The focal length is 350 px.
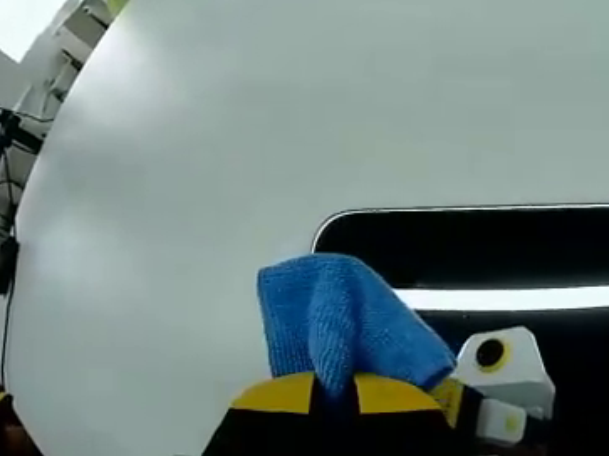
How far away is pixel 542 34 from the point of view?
14.1 cm

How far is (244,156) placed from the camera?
0.210m

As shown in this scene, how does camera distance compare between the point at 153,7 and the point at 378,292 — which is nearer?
the point at 378,292

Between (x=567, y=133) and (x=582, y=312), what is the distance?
8.0 cm

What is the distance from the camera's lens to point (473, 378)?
10.3 cm

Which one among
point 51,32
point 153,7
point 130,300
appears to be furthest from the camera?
point 51,32

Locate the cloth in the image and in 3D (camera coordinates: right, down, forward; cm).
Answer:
[336, 322], at (1.0, 2.9, 10.5)

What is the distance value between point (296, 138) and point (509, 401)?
0.546 ft

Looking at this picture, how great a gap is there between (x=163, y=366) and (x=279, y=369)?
11.0 cm

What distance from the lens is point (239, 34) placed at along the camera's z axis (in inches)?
10.80

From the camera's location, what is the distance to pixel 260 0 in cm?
28.3

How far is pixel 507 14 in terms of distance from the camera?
0.510 ft

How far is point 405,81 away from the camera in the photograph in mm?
173

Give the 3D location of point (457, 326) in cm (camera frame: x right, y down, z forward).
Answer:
(5.7, 3.7, 12.0)

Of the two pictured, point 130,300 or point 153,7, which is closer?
point 130,300

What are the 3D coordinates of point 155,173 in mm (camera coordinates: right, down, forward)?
(-116, -42, 254)

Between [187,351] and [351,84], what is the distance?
17.8cm

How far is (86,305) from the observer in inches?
9.82
